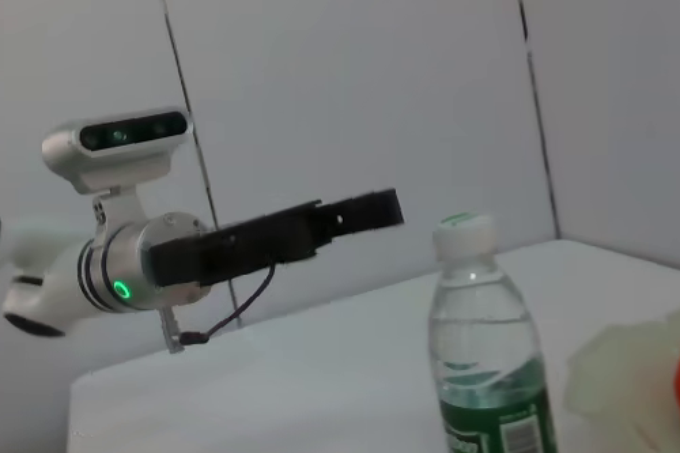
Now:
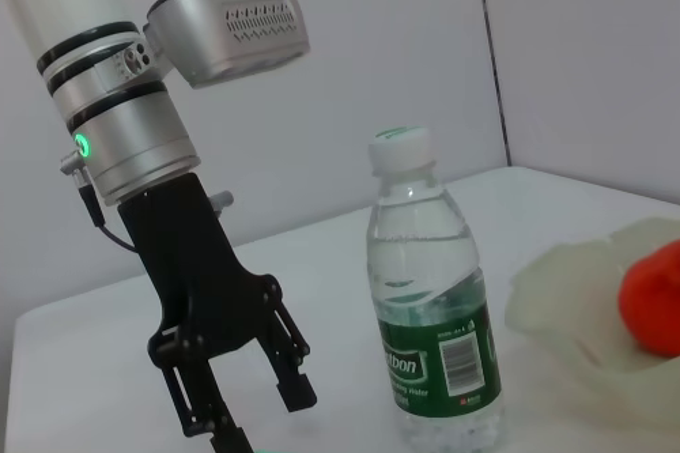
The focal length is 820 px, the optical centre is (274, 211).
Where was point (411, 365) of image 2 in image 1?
[472, 446]
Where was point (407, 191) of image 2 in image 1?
[469, 275]
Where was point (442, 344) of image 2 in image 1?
[504, 427]
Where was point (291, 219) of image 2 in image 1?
[342, 288]
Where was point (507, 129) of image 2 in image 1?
[557, 203]
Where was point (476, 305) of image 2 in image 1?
[537, 388]
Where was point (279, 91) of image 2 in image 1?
[331, 164]
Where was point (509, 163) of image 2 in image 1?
[558, 236]
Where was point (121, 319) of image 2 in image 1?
[177, 385]
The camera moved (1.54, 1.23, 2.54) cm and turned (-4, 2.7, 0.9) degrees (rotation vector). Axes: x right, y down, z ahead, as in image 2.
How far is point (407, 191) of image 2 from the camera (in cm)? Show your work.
In image 1: (469, 275)
Lens distortion: small
Without the rotation = (469, 275) rotated by (4, -2.7, -0.9) degrees = (429, 215)
Disparity in y = 215 - 191 = 24 px
Pixels from centre = 215 - 211 = 4 px
Depth = (focal length · move down - pixels from centre · move ahead) / disparity = (820 · 1.23 - 4 · 2.54) / 24 = (1008.6 - 10.16) / 24 = 998.44 / 24 = 41.6 cm
